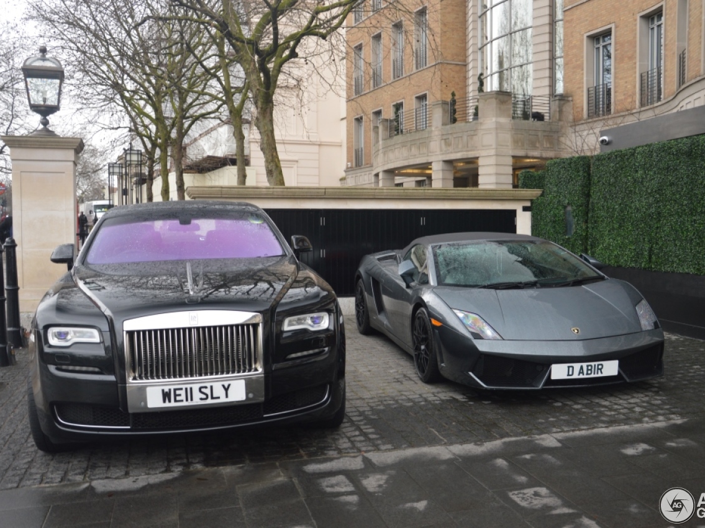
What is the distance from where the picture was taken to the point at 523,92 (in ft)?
96.4

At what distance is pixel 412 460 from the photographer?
436 centimetres

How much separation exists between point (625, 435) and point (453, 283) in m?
2.27

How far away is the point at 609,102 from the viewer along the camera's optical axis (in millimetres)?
24909

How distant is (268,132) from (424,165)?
13010 millimetres

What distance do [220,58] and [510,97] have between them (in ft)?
35.5

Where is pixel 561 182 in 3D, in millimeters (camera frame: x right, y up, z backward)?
(3772, 1477, -12393)

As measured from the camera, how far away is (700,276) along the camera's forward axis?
8689mm

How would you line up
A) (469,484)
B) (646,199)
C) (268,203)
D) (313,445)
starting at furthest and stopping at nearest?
(268,203) → (646,199) → (313,445) → (469,484)

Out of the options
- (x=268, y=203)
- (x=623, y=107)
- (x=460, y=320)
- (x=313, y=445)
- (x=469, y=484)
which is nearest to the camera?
(x=469, y=484)

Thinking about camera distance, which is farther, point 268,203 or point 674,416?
point 268,203

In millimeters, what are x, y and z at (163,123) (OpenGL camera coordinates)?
(-7478, 5560, -27260)

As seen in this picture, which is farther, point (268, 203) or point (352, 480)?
point (268, 203)

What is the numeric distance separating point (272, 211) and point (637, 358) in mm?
7585

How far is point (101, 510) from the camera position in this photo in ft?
12.0

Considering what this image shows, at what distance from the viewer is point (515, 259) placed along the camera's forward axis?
7017 mm

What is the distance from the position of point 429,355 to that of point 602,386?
1591mm

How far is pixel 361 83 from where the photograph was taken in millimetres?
39749

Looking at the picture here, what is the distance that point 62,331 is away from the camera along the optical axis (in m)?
4.18

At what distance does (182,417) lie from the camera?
417 centimetres

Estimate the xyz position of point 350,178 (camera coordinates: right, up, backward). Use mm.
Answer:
(-110, 5009, -40500)

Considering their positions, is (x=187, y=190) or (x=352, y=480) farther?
(x=187, y=190)

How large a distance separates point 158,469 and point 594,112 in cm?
2478
